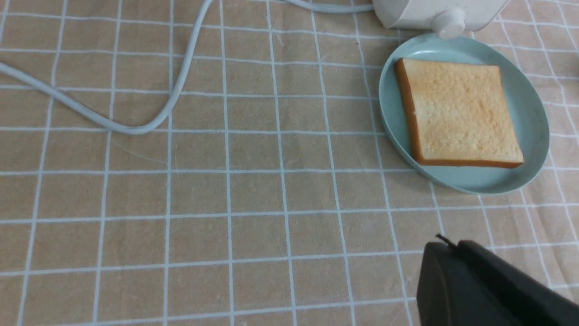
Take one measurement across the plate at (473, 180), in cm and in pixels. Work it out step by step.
Real span ≈ 17.5 cm
Edges: (383, 68), (543, 162)
Apparent span = √((543 − 383)² + (162 − 68)²) = 186 px
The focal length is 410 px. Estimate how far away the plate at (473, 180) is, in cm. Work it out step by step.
Depth = focal length × real span / apparent span = 410 × 17.5 / 186 = 38.6 cm
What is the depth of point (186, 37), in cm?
38.1
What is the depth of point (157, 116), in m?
0.346
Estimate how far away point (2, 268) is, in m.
0.276
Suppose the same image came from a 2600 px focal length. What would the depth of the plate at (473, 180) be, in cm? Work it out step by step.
Depth = focal length × real span / apparent span = 2600 × 17.5 / 186 = 244.6 cm
